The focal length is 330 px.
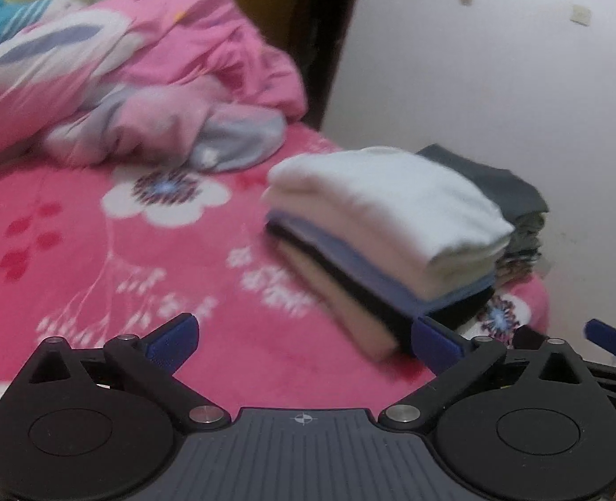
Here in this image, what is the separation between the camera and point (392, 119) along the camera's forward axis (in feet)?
5.193

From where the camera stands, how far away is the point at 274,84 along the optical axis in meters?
1.013

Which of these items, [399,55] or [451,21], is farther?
[399,55]

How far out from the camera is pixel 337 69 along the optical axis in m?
1.857

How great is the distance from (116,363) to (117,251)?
42.7 cm

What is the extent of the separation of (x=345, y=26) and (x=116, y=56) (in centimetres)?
164.1

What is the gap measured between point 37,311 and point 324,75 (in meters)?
2.117

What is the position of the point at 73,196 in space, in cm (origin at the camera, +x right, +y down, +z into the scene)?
(-45.1, -10.0, 51.9)

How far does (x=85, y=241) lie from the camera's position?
43.3cm

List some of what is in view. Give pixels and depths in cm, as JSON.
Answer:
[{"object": "pink blanket", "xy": [82, 268], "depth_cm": 38.5}]

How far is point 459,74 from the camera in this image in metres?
1.211

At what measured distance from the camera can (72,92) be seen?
0.491m

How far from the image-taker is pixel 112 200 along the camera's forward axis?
21.18 inches

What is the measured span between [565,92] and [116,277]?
1421 millimetres

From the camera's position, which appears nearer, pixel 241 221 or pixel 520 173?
pixel 241 221

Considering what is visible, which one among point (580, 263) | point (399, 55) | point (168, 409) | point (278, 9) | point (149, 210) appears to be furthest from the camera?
point (278, 9)

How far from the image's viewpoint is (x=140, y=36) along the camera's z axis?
625mm

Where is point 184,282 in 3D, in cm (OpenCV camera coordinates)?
(-16.0, 4.2, 41.1)
